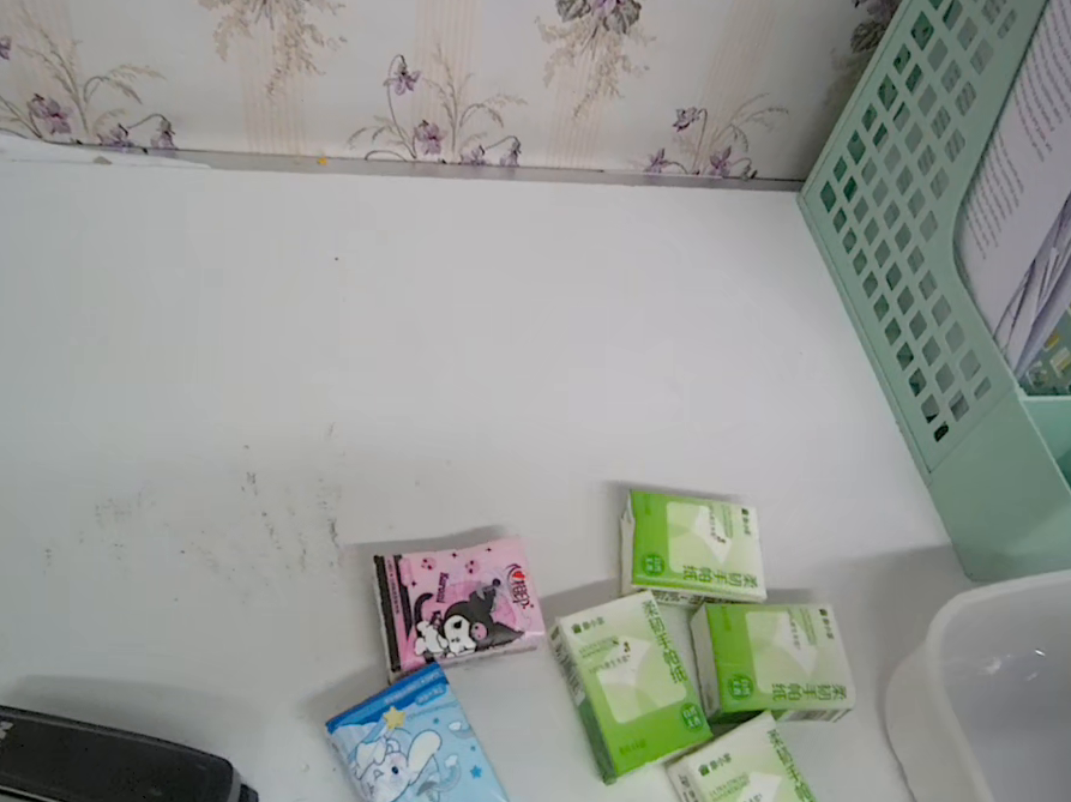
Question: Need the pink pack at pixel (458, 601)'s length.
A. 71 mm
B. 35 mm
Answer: A

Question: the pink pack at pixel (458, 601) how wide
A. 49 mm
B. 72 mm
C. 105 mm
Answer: A

